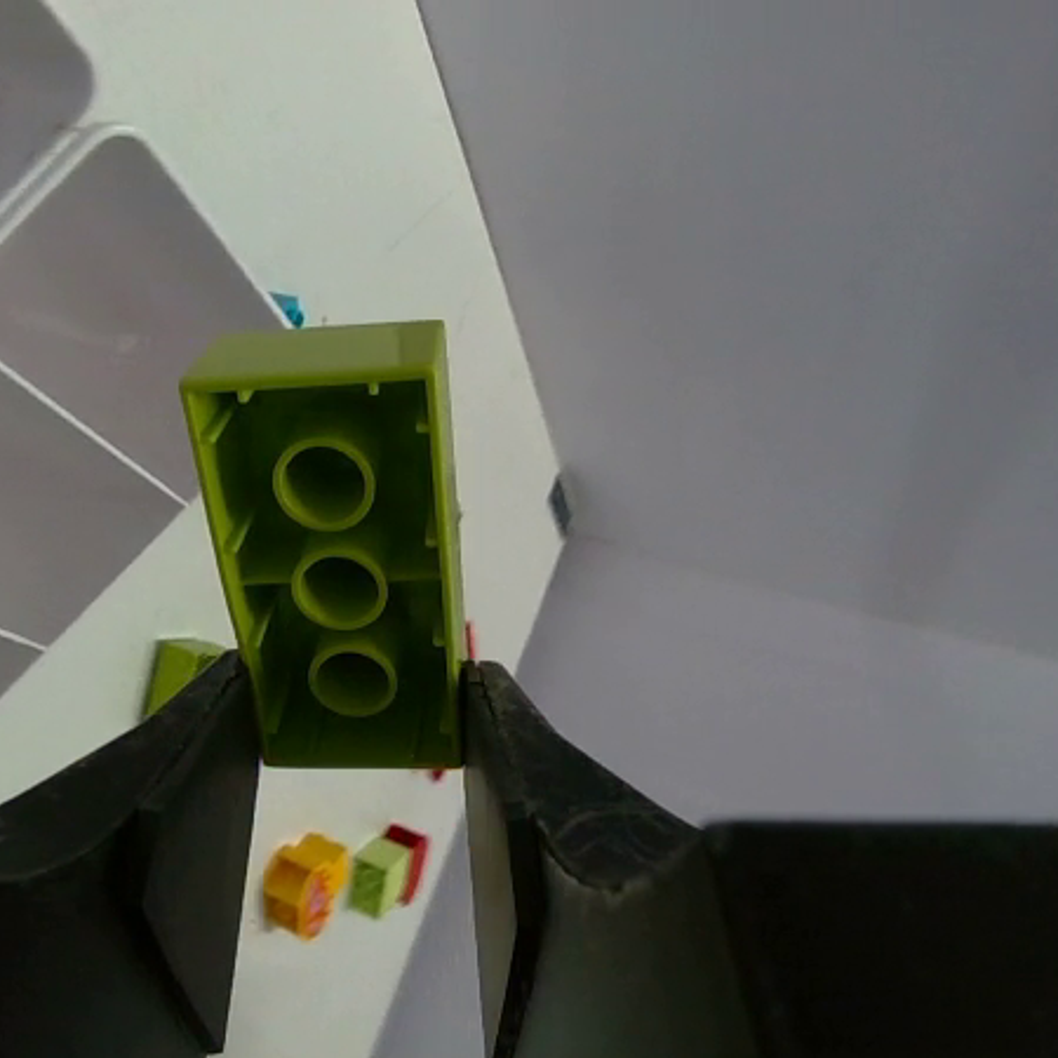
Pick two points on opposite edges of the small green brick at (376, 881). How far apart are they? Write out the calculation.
Physical span ≈ 5.9 cm
Edges: (364, 914), (390, 843)
Span in the image = sqrt((390 - 364)^2 + (914 - 843)^2) = 76 px
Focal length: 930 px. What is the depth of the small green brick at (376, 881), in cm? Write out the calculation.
Depth = focal length * physical span / span in the image = 930 * 5.9 / 76 = 72.2 cm
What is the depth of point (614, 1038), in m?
0.056
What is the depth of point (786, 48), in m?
0.434
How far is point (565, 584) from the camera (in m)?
1.087
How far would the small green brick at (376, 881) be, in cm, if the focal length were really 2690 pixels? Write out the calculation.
Depth = focal length * physical span / span in the image = 2690 * 5.9 / 76 = 208.8 cm
